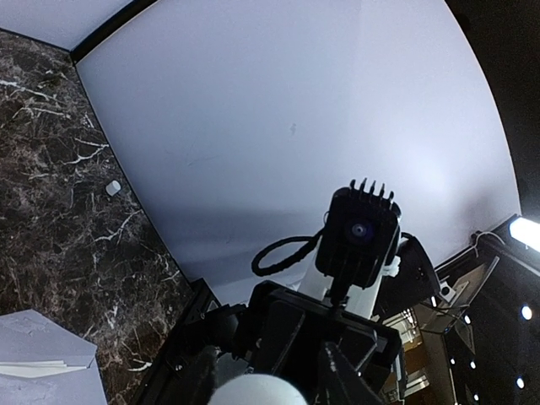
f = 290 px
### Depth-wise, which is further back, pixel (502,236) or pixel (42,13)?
pixel (502,236)

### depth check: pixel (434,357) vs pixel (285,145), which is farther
pixel (434,357)

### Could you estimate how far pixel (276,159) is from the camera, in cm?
66.8 cm

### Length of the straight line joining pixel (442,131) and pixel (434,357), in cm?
623.8 cm

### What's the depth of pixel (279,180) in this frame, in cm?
67.7 cm

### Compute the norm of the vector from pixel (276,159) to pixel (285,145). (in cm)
4.0 cm

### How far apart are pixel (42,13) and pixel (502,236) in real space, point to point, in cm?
121.9 cm

